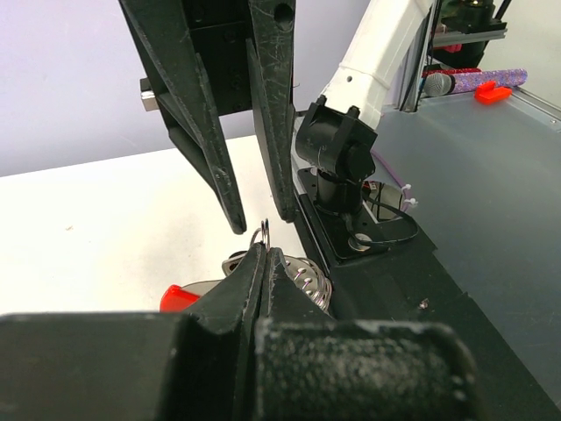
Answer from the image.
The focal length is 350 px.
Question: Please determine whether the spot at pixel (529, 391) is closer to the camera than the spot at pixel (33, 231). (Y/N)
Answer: Y.

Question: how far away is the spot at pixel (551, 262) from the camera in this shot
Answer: About 0.410 m.

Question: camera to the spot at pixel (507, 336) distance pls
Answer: About 0.344 m.

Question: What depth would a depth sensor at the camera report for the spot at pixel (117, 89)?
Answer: About 0.608 m.

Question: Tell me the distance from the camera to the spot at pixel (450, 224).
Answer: About 0.468 m.

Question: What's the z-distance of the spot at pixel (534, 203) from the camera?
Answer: About 0.491 m.

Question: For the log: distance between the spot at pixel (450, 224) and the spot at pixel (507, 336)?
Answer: About 0.166 m.

